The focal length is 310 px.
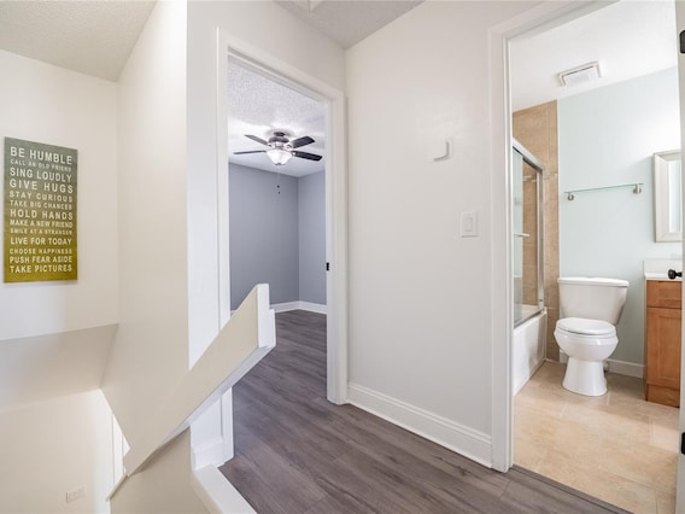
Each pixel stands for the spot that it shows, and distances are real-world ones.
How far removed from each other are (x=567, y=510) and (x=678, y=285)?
1.81 metres

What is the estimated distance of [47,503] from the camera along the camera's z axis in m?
3.04

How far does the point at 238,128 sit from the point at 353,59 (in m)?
1.86

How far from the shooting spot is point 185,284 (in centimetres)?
145

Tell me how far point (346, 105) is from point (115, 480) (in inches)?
178

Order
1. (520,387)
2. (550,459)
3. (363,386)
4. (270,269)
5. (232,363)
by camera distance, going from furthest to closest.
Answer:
(270,269) > (520,387) > (363,386) > (550,459) > (232,363)

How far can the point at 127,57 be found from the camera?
6.93 ft

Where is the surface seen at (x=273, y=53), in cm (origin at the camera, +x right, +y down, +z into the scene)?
(-41, -118, 180)

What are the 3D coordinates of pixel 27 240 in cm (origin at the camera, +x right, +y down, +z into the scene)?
(-214, -11, 202)

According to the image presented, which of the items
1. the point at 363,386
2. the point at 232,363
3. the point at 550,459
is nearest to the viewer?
the point at 232,363

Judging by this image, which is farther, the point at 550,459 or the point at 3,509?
the point at 3,509

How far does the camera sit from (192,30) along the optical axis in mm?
1442

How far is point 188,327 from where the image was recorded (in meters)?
1.43

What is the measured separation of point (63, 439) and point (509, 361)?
13.6ft

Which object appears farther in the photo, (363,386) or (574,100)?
(574,100)

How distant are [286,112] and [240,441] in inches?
115

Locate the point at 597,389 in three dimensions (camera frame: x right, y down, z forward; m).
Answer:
(1.91, 1.00, 2.47)

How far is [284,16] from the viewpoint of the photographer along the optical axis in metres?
1.87

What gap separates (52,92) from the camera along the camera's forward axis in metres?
2.13

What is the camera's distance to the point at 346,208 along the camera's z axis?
7.35 ft

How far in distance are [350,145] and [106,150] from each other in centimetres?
190

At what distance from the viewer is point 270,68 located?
179 cm

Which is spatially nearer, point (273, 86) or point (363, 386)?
point (363, 386)
